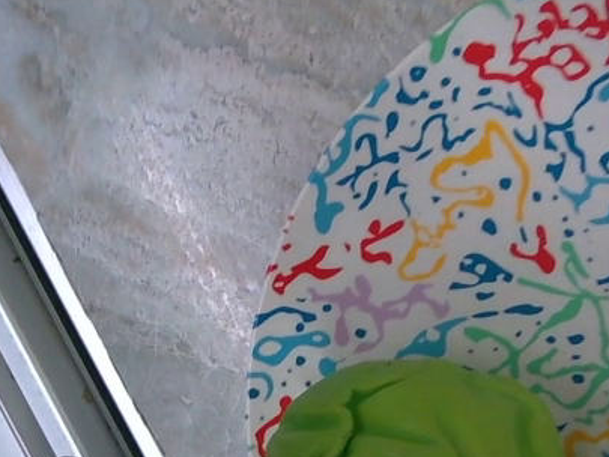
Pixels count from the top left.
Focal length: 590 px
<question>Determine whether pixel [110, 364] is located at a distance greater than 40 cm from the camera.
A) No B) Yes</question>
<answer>A</answer>
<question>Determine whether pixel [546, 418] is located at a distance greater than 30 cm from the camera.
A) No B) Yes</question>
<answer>A</answer>
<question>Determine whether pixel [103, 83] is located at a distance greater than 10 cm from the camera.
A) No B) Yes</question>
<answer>B</answer>
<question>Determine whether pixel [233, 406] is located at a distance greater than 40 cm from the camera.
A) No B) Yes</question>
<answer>A</answer>
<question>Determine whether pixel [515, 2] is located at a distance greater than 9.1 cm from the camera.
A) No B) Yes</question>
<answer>B</answer>
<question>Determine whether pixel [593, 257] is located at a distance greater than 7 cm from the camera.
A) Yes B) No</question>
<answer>A</answer>
